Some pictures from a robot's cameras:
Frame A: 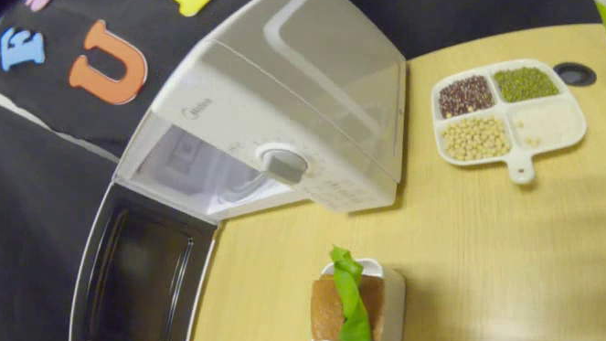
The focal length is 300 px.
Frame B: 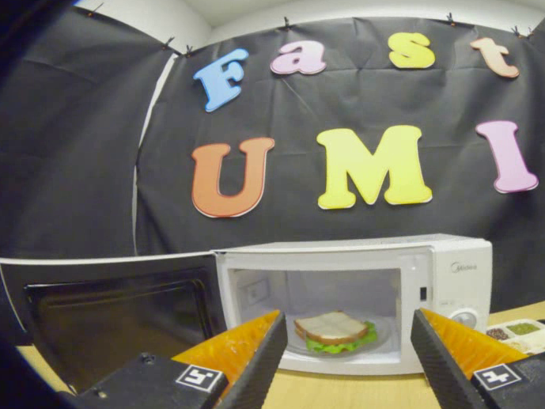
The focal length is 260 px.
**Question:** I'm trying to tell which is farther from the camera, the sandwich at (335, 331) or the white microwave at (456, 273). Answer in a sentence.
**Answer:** Depth comparison of the sandwich at (335, 331) and the white microwave at (456, 273): the farther is the sandwich.

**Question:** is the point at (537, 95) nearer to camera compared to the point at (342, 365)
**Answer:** no

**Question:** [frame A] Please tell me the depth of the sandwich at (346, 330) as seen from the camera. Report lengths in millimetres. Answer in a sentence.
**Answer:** In camera coordinates, the sandwich at (346, 330) has a depth of 109 mm.

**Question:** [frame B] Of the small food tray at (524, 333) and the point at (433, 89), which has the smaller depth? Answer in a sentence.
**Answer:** When the small food tray at (524, 333) and the point at (433, 89) are compared by distance to the camera, the closer is the small food tray at (524, 333).

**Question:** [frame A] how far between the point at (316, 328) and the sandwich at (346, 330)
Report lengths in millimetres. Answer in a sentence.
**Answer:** The real-world distance between the point at (316, 328) and the sandwich at (346, 330) is approximately 15 mm.

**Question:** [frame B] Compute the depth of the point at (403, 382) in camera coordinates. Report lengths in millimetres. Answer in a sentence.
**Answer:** The camera's distance to the point at (403, 382) comes out to 262 mm.

